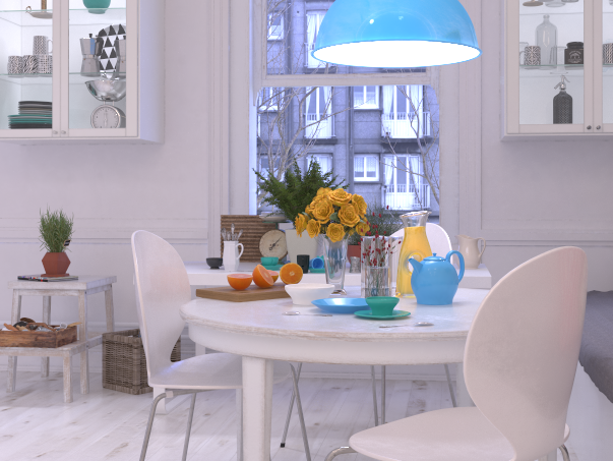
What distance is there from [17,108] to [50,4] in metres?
0.55

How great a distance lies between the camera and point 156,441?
354 centimetres

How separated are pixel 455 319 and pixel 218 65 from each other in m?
2.92

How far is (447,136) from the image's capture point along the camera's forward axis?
4.71 metres

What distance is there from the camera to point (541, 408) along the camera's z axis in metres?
1.68

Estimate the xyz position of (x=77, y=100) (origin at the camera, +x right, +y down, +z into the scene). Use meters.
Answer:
(-1.15, -0.66, 4.57)

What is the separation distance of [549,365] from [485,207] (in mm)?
3031

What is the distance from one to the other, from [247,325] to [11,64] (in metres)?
2.97

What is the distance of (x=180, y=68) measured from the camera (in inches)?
192

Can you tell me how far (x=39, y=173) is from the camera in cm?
503

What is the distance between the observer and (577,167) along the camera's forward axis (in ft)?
15.0

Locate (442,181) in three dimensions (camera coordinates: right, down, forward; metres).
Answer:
(0.72, -0.26, 4.72)

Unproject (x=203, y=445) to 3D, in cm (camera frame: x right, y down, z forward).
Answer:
(-39, 81, 348)

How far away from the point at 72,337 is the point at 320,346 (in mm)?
2531

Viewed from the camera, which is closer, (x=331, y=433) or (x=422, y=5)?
(x=422, y=5)

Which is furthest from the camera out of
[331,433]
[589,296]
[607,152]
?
[607,152]

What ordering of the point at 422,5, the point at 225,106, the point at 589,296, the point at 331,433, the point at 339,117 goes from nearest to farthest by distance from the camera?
the point at 422,5 < the point at 331,433 < the point at 589,296 < the point at 225,106 < the point at 339,117

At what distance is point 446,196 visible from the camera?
472 cm

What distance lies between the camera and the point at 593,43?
4.16 meters

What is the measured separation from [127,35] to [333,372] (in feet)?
6.63

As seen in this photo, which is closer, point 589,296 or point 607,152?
point 589,296

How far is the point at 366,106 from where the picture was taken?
8069mm

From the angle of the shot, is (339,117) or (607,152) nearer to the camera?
(607,152)
